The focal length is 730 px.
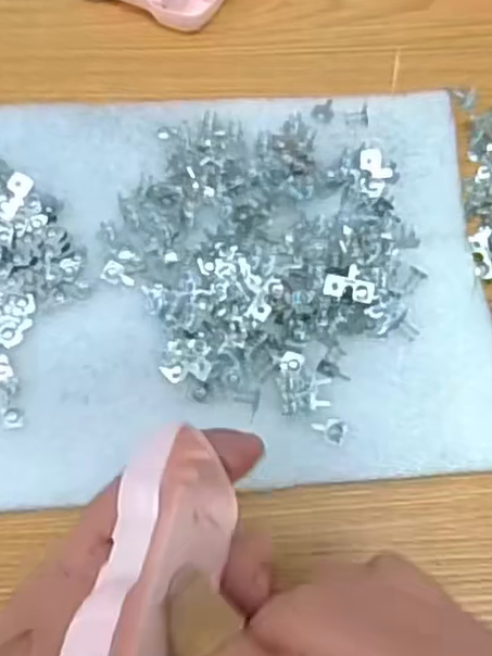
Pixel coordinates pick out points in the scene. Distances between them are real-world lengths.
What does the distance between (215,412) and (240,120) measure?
143 mm

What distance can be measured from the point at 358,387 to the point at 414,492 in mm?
47

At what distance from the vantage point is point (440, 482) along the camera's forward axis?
29.8 centimetres

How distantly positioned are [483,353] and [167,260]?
0.467 ft

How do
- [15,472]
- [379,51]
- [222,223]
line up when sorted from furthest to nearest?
[379,51] > [222,223] > [15,472]

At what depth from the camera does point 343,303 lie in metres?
0.310

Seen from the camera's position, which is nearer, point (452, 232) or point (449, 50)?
point (452, 232)

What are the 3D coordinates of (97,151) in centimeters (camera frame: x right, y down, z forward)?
(-7.0, -8.3, 34.1)

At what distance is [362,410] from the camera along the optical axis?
30.2cm

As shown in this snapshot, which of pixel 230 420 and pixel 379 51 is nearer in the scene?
pixel 230 420

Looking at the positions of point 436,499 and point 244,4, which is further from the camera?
point 244,4

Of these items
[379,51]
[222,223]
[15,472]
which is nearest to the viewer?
[15,472]

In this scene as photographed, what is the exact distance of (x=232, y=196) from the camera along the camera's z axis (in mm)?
332

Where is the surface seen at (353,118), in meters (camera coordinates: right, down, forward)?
(0.053, -0.103, 0.353)

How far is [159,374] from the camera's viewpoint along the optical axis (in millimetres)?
303

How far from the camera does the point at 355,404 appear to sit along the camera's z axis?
0.992 ft

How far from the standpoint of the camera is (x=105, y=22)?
1.248ft

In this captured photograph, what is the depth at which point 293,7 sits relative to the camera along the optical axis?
1.285 feet

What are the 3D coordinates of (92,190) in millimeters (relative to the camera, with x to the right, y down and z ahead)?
(-70, -63, 334)

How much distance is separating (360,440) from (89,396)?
111mm

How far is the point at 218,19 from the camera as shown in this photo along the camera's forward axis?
385mm

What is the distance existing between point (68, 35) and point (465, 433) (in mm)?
280

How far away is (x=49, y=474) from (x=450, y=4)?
32.2cm
